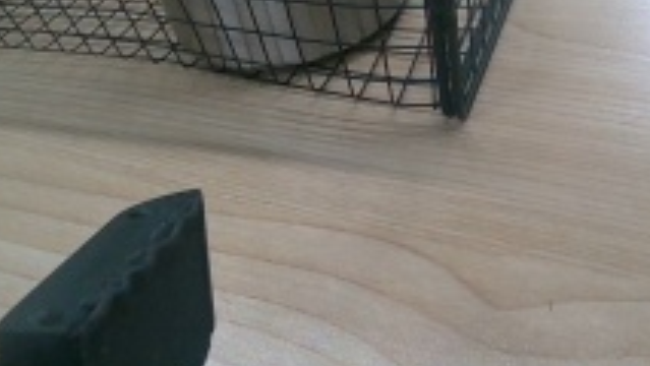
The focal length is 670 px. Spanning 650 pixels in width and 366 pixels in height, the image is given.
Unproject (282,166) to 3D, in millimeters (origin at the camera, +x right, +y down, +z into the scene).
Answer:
(-11, -5, 193)

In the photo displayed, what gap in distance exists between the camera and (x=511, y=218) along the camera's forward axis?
0.161 m

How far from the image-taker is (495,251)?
155 millimetres

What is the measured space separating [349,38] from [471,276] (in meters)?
0.097

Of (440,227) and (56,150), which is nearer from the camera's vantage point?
(440,227)

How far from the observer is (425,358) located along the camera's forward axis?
140 mm

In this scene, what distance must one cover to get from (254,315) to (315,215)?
0.032 metres

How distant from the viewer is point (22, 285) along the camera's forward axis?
0.182 meters

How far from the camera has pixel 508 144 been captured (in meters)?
0.179

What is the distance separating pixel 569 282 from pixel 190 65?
0.499ft

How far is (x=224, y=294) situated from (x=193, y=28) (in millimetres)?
95

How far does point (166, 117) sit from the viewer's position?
22.1 centimetres

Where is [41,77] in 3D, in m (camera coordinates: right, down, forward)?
(-0.102, -0.038, 0.254)

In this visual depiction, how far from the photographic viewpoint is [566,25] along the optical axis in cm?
21.2

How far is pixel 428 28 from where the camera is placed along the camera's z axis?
0.168m

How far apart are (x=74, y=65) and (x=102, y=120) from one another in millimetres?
41

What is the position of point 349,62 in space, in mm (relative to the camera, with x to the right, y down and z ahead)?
(9, -40, 221)

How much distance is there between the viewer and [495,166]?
175mm

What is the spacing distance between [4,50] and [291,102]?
132 mm
